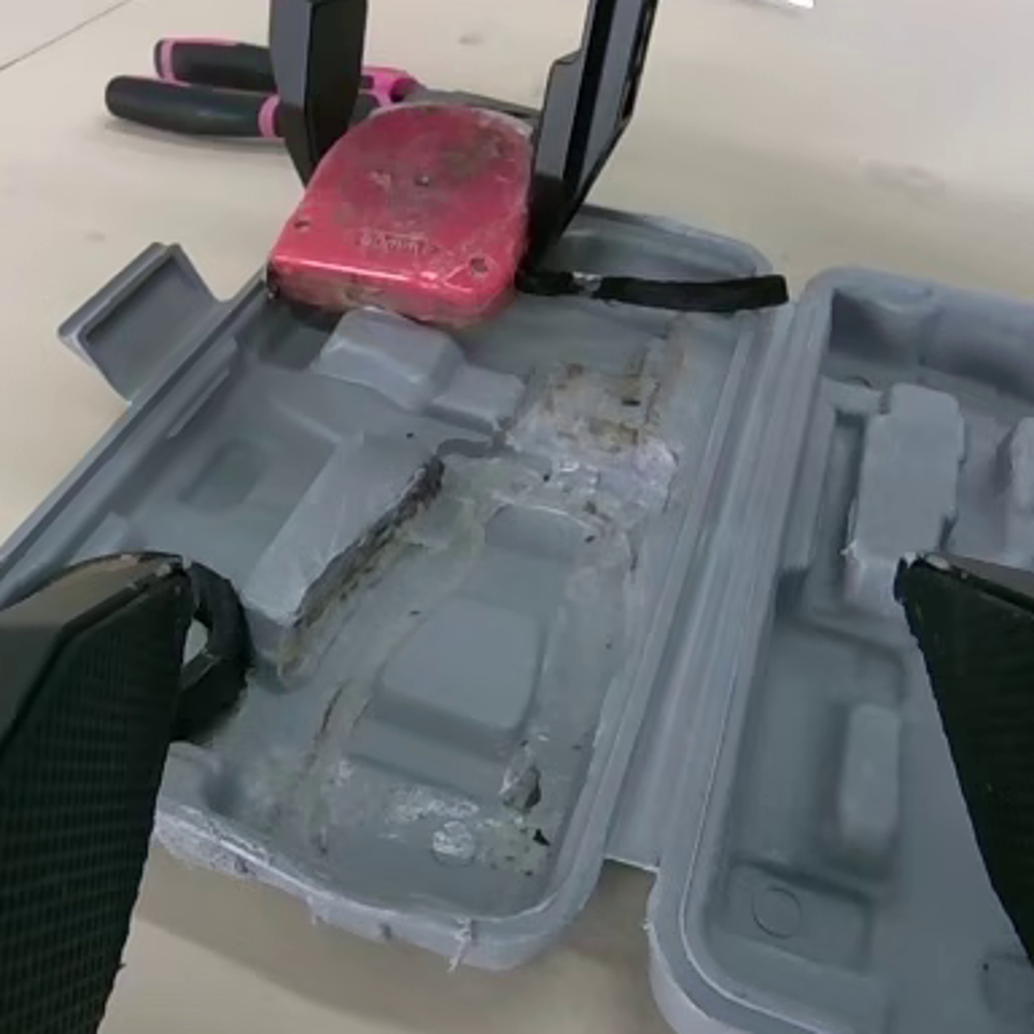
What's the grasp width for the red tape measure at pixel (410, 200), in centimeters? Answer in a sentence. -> The red tape measure at pixel (410, 200) has a width of 6 cm.
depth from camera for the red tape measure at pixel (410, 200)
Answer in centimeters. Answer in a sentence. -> In this image, the depth of the red tape measure at pixel (410, 200) is roughly 26 cm.
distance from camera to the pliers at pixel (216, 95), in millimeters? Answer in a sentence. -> From the viewpoint of this photo, the pliers at pixel (216, 95) is 362 mm away.
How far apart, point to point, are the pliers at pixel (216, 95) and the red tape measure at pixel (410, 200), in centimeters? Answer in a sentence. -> The segment joining the pliers at pixel (216, 95) and the red tape measure at pixel (410, 200) has a length of 14 cm.
